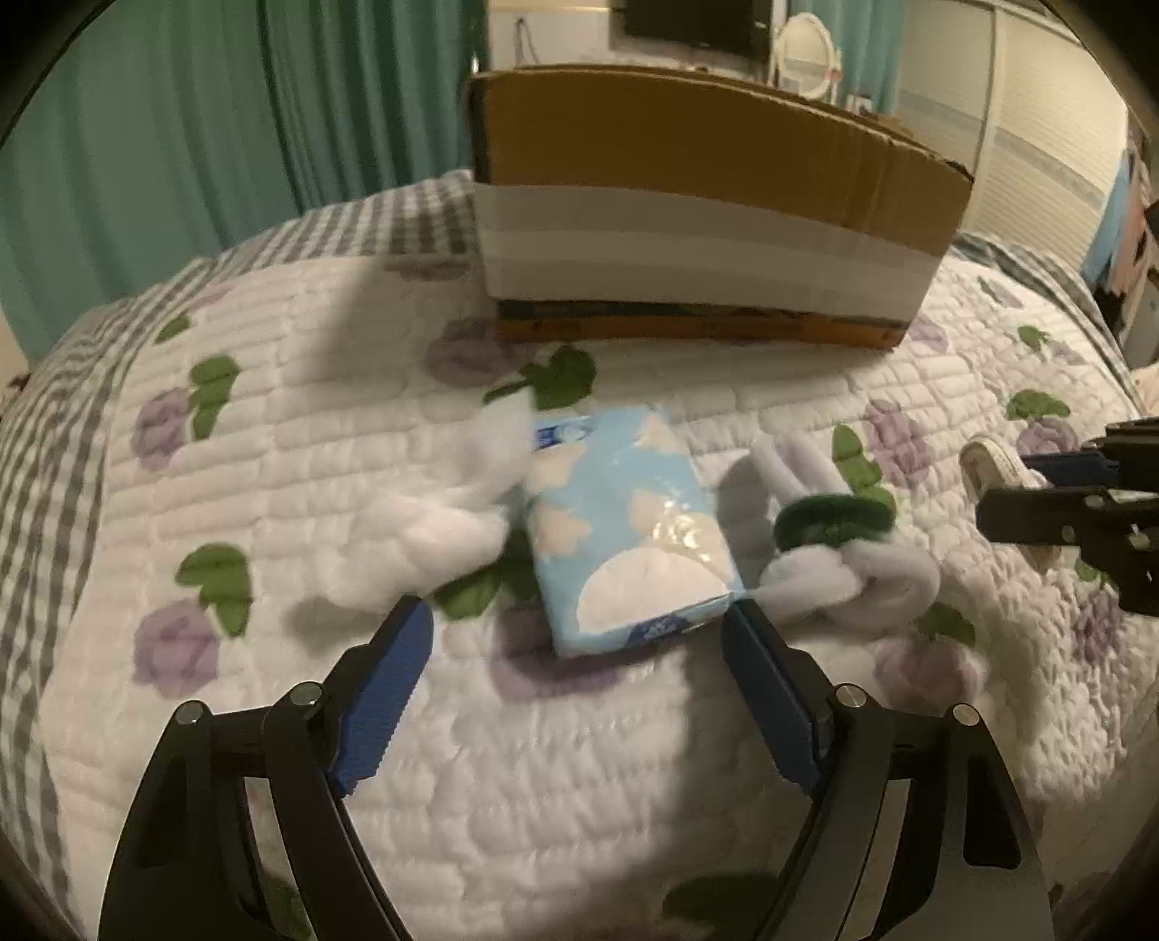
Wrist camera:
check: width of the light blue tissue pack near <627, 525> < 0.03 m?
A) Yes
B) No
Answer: B
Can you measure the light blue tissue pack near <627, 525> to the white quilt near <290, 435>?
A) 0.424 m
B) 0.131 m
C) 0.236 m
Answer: B
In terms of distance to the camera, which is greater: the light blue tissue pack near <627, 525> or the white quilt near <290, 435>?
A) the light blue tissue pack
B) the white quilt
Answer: B
